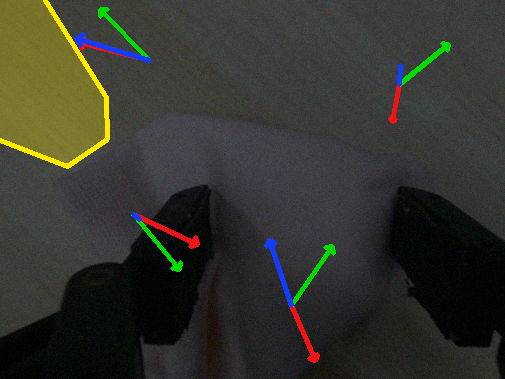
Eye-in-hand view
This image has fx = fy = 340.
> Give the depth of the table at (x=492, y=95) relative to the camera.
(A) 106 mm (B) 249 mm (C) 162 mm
A
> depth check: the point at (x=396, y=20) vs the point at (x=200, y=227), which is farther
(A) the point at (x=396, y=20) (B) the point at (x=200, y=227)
A
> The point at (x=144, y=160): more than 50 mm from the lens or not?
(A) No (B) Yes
B
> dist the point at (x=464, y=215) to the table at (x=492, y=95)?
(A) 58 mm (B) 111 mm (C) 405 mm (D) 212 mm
A
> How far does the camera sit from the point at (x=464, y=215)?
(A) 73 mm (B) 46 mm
A
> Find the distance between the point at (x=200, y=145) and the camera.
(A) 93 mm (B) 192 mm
A
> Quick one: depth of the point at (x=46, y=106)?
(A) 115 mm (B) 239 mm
A
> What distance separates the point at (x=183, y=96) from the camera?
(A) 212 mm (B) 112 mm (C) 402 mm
B
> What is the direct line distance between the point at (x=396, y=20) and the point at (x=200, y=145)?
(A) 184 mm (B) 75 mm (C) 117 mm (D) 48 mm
B
